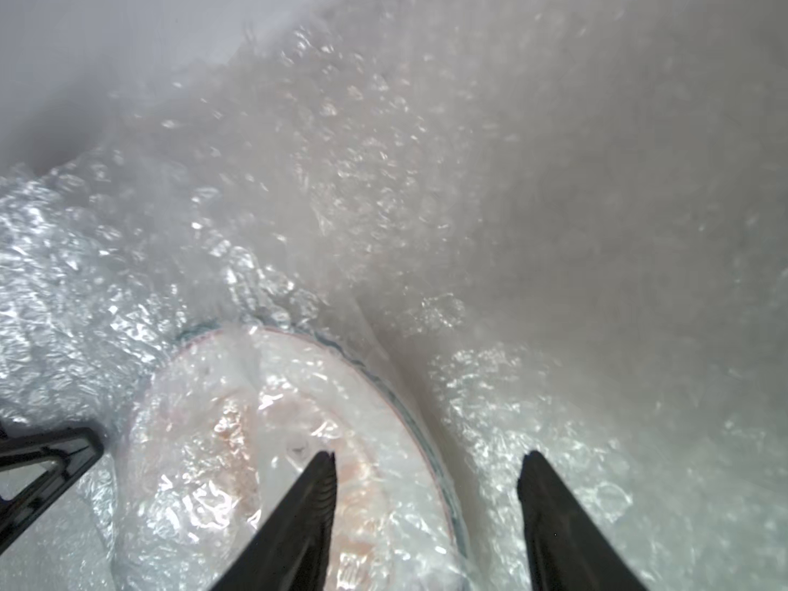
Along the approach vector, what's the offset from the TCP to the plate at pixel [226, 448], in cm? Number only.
5.9
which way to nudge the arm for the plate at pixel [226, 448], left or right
left
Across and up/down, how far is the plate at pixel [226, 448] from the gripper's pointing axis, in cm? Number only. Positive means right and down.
-10.1, 6.9
